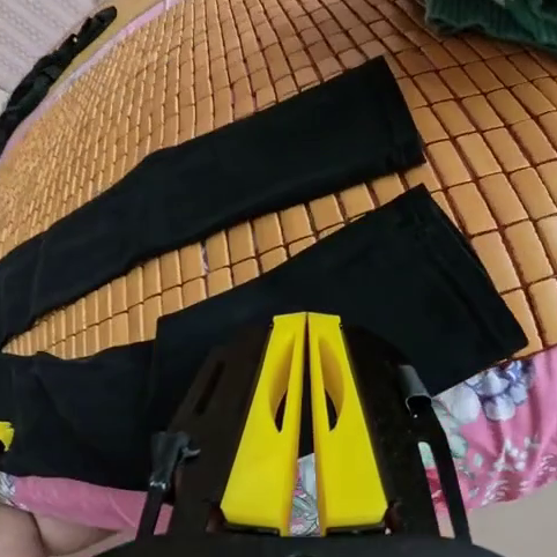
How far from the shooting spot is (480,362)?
14.6cm

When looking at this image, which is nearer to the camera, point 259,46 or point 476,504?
point 476,504

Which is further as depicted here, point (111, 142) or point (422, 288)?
point (111, 142)

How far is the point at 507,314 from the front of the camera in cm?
14.4

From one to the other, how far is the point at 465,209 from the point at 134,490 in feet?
1.072

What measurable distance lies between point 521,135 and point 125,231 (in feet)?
1.101

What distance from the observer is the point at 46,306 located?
32.6 cm

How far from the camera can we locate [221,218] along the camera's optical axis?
0.244 m

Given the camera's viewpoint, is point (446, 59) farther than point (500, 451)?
Yes

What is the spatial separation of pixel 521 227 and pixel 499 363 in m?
0.082

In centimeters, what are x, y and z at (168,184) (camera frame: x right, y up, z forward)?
(-10.0, 8.6, 28.1)

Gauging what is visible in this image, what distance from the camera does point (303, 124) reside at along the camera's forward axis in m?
0.238

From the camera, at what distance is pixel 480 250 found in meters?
0.165

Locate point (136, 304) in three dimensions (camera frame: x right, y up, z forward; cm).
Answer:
(-12.3, -2.0, 26.6)

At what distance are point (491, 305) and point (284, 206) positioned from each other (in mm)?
150

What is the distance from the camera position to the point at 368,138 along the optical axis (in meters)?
0.211

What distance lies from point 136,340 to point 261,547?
0.241m

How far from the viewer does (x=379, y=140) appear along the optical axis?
207 millimetres

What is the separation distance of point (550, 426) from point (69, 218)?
1.636 ft

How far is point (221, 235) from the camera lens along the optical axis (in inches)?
9.75

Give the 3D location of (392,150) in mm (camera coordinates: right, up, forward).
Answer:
(75, 88, 202)

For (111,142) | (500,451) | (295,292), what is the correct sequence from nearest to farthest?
(500,451) → (295,292) → (111,142)

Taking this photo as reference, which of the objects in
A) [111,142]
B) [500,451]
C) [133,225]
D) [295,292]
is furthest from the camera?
[111,142]
